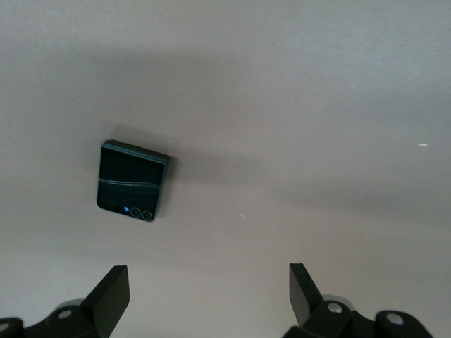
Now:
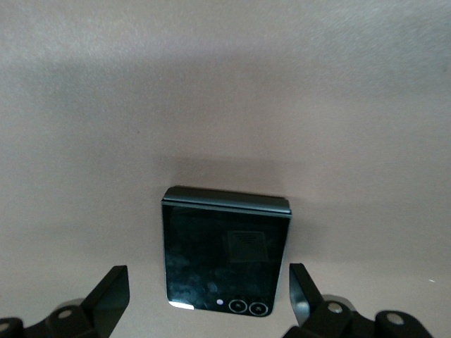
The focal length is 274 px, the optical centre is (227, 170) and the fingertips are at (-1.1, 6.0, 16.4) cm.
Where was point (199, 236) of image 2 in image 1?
[119, 168]
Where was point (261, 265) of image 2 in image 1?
[151, 189]
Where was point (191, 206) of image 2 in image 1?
[117, 150]
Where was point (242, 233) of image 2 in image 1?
[141, 169]
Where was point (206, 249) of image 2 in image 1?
[122, 176]
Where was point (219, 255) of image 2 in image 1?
[128, 179]
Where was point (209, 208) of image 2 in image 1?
[127, 153]
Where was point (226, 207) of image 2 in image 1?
[136, 154]
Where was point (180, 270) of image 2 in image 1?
[107, 186]
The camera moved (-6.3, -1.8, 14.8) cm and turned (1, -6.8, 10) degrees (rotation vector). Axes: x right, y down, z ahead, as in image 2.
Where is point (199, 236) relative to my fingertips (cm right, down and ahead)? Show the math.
Same point in image 1: (119, 168)
Lens distortion: small
Without the rotation = (119, 168) rotated by (-1, 6.8, -10) degrees = (156, 188)
Disparity in y = 188 − 236 = -48 px
Pixels from centre = 188 − 170 = 18 px
Depth = (focal length × move down − pixels from centre × move ahead) / disparity = (274 × (-1.8) − 18 × 14.8) / (-48) = (-493.2 − 266.4) / (-48) = -759.6 / (-48) = 15.8 cm
Right of the camera = (x − centre x) × depth / focal length = (199 − 227) × 15.8 / 274 = -1.6 cm
Down from the camera = (y − centre y) × depth / focal length = (236 − 170) × 15.8 / 274 = 3.8 cm
Offset = (right, down, depth) − fingertips = (-1.6, 3.8, 15.8) − (-1.1, 6.0, 16.4) = (-0.5, -2.2, -0.6) cm
Between the fingers? no
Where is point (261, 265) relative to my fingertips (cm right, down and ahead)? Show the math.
Same point in image 1: (151, 189)
Lens distortion: small
Without the rotation = (151, 189) rotated by (-1, 6.8, -10) degrees = (190, 203)
Disparity in x = 190 − 261 = -71 px
Pixels from centre = 190 − 227 = -37 px
Depth = (focal length × move right − pixels from centre × move ahead) / disparity = (274 × (-6.3) − (-37) × 14.8) / (-71) = (-1726.2 − (-547.6)) / (-71) = -1178.6 / (-71) = 16.6 cm
Right of the camera = (x − centre x) × depth / focal length = (261 − 227) × 16.6 / 274 = 2.1 cm
Down from the camera = (y − centre y) × depth / focal length = (265 − 170) × 16.6 / 274 = 5.8 cm
Offset = (right, down, depth) − fingertips = (2.1, 5.8, 16.6) − (-1.1, 6.0, 16.4) = (3.2, -0.2, 0.2) cm
Between the fingers? maybe
